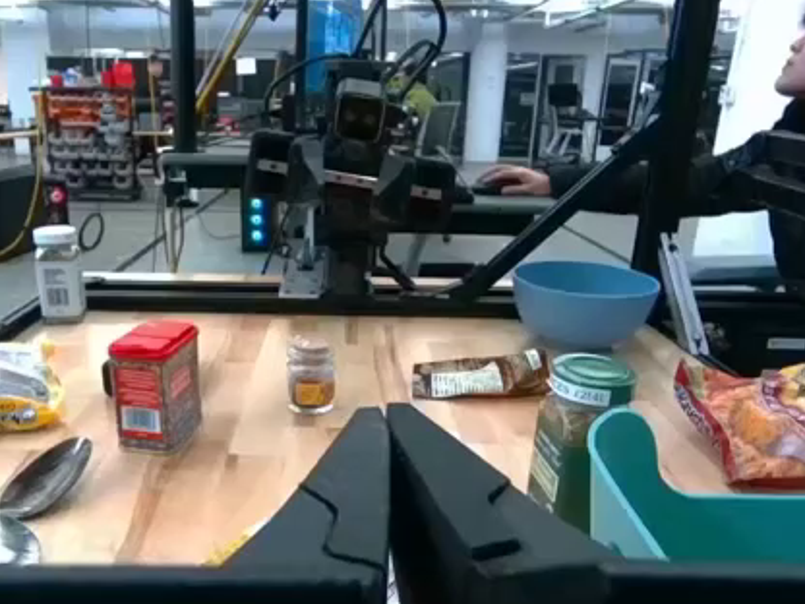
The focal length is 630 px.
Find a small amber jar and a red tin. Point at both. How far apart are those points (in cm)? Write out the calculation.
Small amber jar: pixel (308, 376), depth ≈ 51.4 cm
Red tin: pixel (153, 386), depth ≈ 44.3 cm
Gap in the image plane ≈ 10.8 cm
Depth gap = 51.4 - 44.3 = 7.1 cm
Distance = √(gap in the image plane² + depth gap²) = √(10.8² + 7.1²) = 12.9 cm
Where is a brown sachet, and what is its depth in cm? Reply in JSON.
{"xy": [484, 376], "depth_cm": 56.2}
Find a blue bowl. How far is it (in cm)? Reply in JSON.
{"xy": [587, 301], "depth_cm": 61.8}
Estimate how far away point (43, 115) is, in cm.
454.3
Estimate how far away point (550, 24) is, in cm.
390.9
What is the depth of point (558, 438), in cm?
34.7
